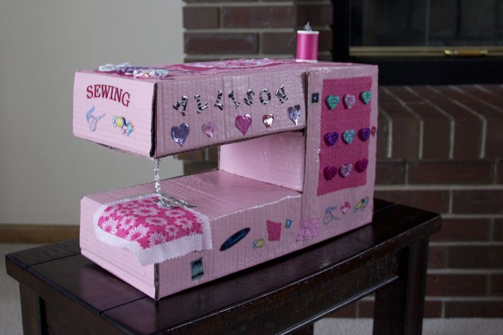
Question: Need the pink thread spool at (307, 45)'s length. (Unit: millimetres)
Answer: roughly 50mm

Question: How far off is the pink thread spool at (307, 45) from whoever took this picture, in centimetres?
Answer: roughly 123.5cm

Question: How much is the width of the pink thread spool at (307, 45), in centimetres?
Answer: roughly 2.7cm

